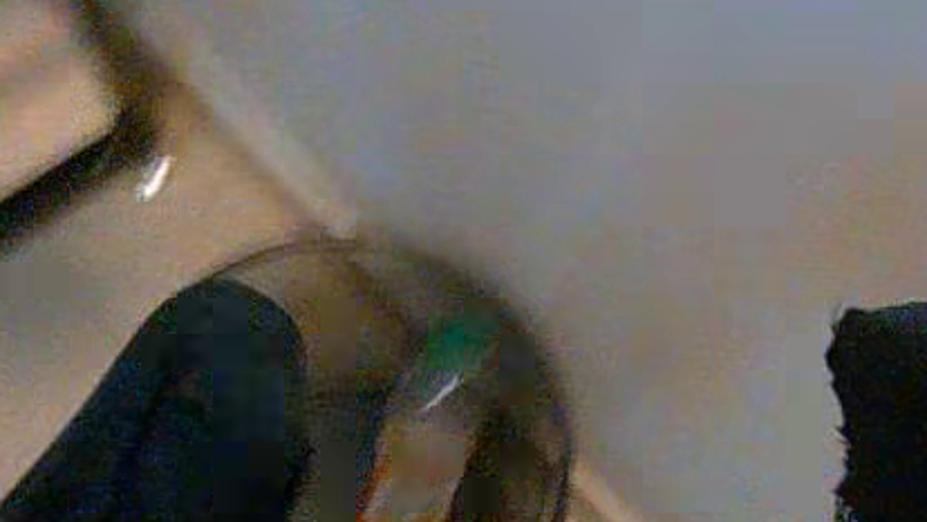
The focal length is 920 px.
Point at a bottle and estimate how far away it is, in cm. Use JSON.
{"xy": [433, 413], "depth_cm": 58.7}
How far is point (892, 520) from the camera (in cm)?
8.6
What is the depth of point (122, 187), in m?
0.83
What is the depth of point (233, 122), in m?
0.73
